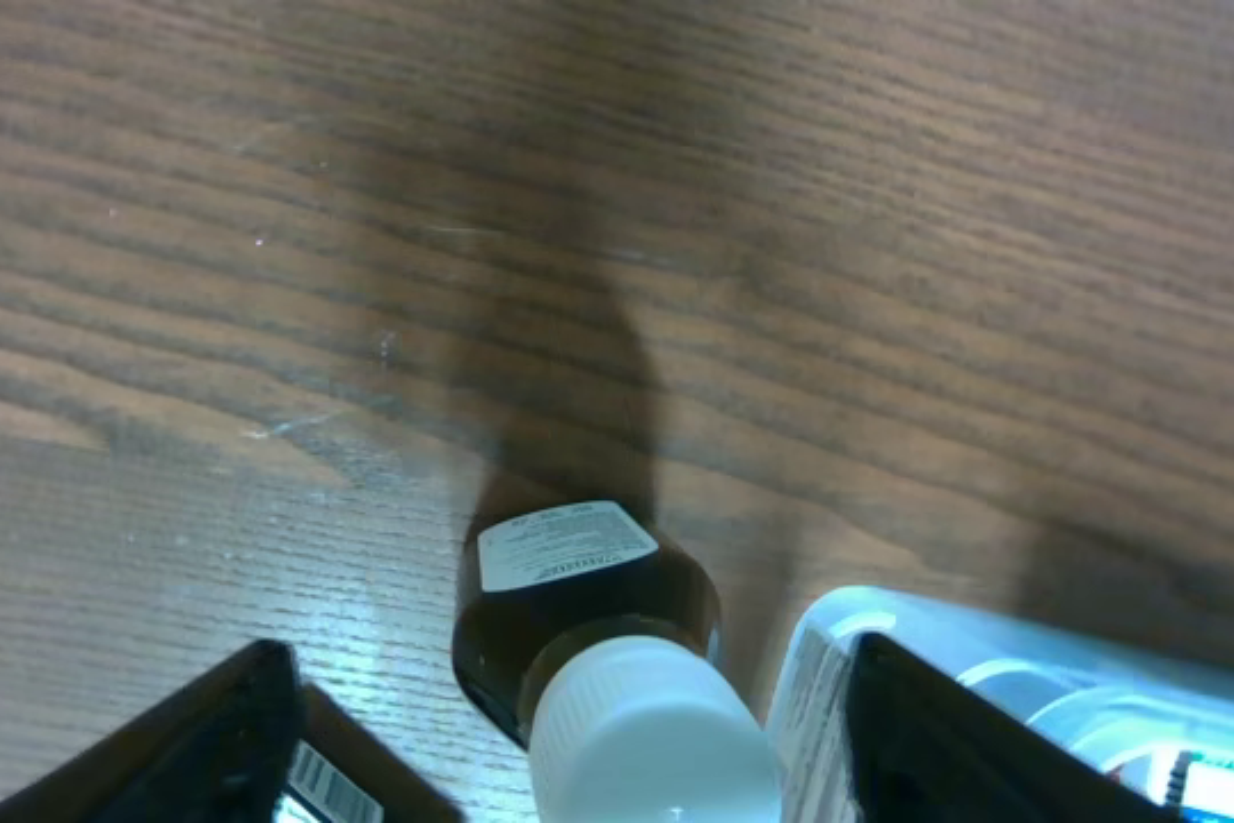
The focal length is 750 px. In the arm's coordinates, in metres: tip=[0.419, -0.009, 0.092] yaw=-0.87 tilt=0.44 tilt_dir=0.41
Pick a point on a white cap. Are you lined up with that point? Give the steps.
White cap: at (647, 741)
Where the gripper would land: (523, 605)
Offset right in the picture ≈ 0.010 m
Offset up in the picture ≈ -0.005 m
Picture right, in the arm's axes = (cos(yaw), sin(yaw)) = (cos(-0.87), sin(-0.87)) = (0.645, -0.764)
Picture up, in the arm's axes = (-sin(yaw), cos(yaw)) = (0.764, 0.645)
Move = offset right * picture right + offset up * picture up = 0.010 * (0.645, -0.764) + (-0.005) * (0.764, 0.645) = (0.003, -0.011) m
Goal = tip + move = (0.419, -0.009) + (0.003, -0.011) = (0.422, -0.020) m
Distance to move = sqrt(0.003^2 + (-0.011)^2) = 0.011 m
Lined up (within 0.02 m)? 0.011 < 0.02, so yes
